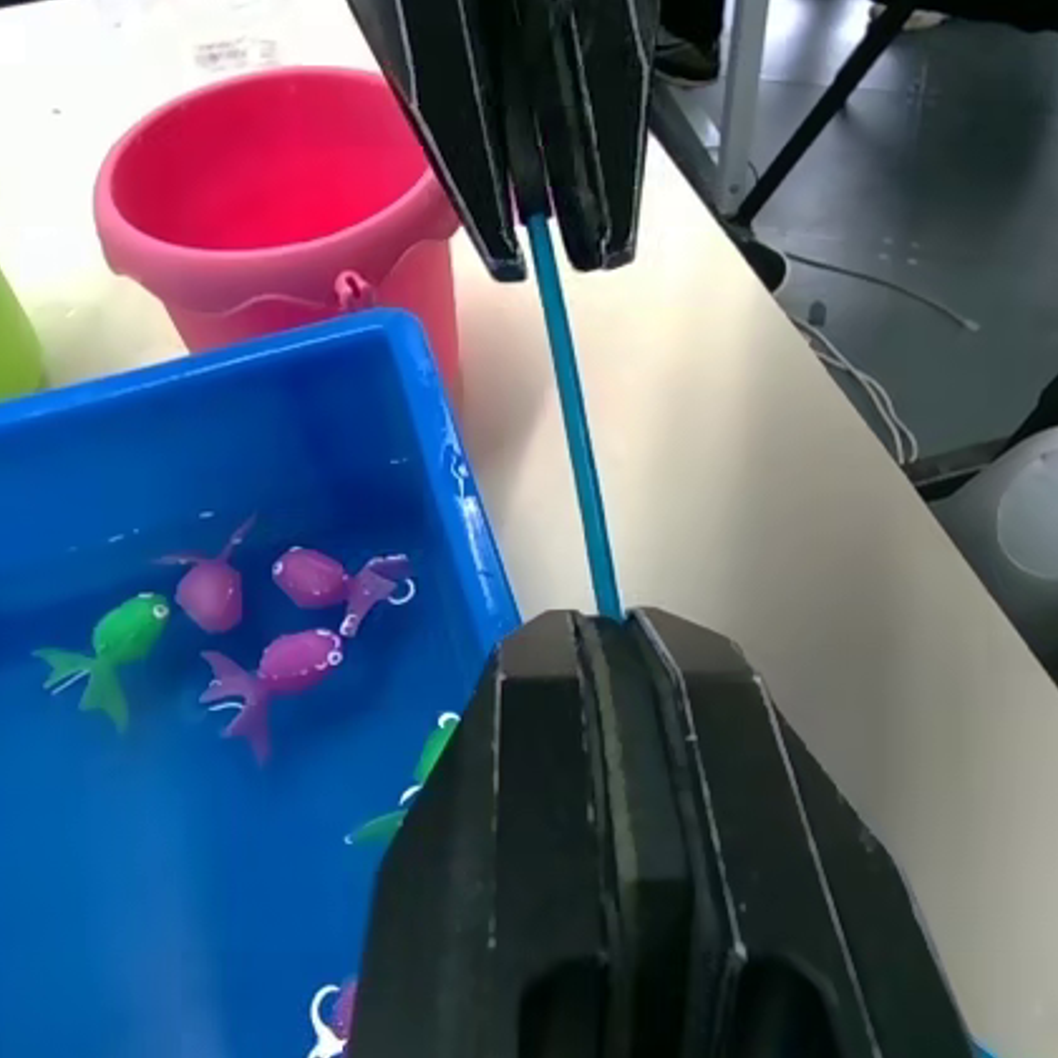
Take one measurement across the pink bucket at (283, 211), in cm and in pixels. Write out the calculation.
Actual size ≈ 9.9 cm
Opposite edges: (96, 186), (450, 234)
Apparent size = sqrt((450 - 96)^2 + (234 - 186)^2) = 357 px
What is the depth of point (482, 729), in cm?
6.8
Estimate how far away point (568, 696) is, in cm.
6.9
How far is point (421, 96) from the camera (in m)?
0.099
